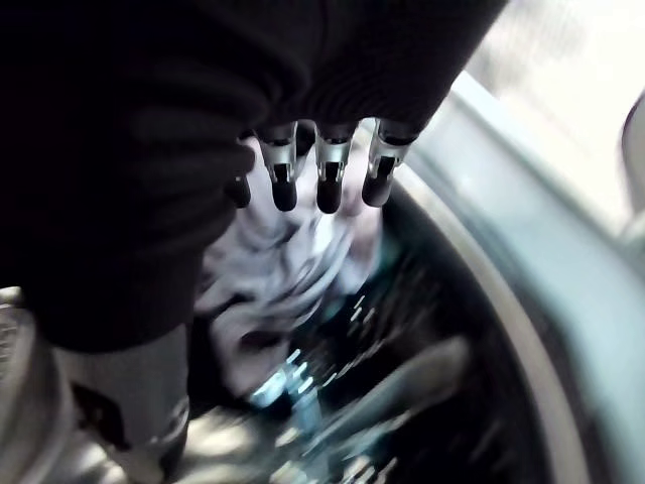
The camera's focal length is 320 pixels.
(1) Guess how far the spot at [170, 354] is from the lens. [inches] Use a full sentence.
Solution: The estimated depth of the spot at [170, 354] from the camera is 3 inches.
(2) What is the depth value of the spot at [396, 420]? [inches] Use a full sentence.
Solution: In camera coordinates, the spot at [396, 420] has a depth of 5 inches.
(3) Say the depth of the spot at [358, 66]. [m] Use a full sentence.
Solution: The estimated depth of the spot at [358, 66] from the camera is 0.07 meters.
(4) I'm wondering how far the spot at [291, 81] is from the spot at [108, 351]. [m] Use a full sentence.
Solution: The Euclidean distance from the spot at [108, 351] to the spot at [291, 81] measures 0.07 meters.
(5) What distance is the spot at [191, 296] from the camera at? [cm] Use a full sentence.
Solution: The camera is separated from the spot at [191, 296] by 7 centimeters.
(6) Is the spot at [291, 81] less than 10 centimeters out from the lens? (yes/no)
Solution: yes
